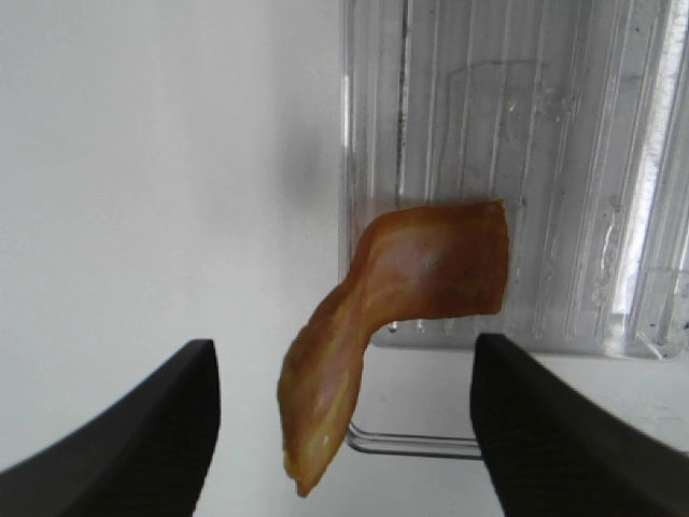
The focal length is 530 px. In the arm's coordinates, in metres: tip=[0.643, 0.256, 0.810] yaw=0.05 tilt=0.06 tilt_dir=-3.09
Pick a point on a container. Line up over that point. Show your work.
Container: pixel (536, 105)
Going straight down, the gripper lands at: (344, 345)
Error right in the picture ≈ 0.059 m
Error up in the picture ≈ 0.052 m
Picture right, in the arm's axes = (cos(yaw), sin(yaw)) = (cos(0.05), sin(0.05)) = (0.999, 0.050)
Picture up, in the arm's axes = (-sin(yaw), cos(yaw)) = (-0.050, 0.999)
Move = error right * picture right + error up * picture up = 0.059 * (0.999, 0.050) + 0.052 * (-0.050, 0.999) = (0.056, 0.055) m
New position = tip + move = (0.643, 0.256) + (0.056, 0.055) = (0.699, 0.311) m
Distance to move = sqrt(0.056^2 + 0.055^2) = 0.078 m
Lined up before the move (within 0.02 m)? 0.078 >= 0.02, so no
